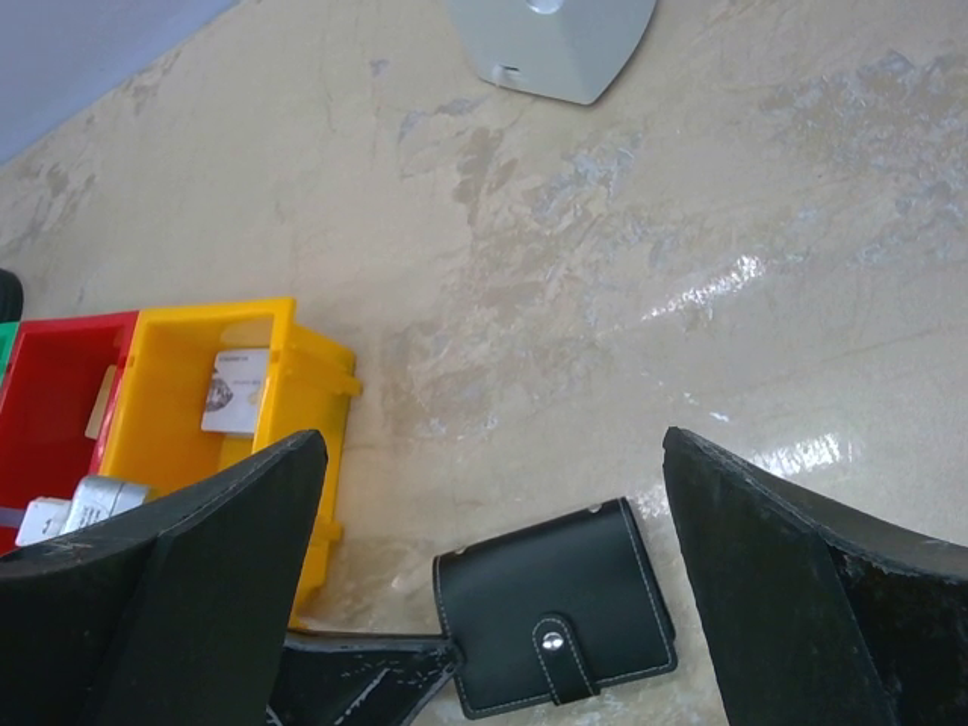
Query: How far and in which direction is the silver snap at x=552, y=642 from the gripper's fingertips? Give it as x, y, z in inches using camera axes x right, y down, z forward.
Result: [1.1, 4.1, 4.8]
